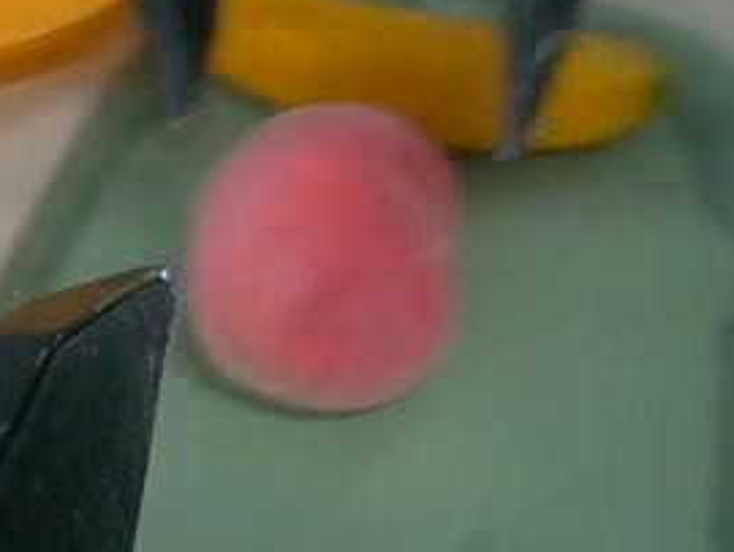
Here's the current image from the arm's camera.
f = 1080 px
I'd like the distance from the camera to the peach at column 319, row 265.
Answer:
roughly 22.7 cm
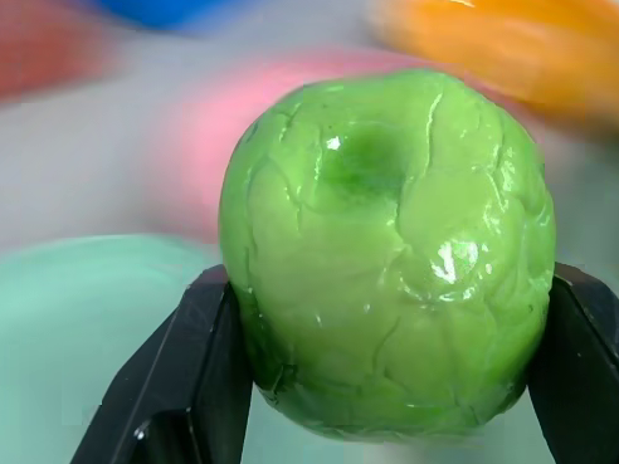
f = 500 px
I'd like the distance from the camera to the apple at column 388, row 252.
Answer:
roughly 6.5 cm
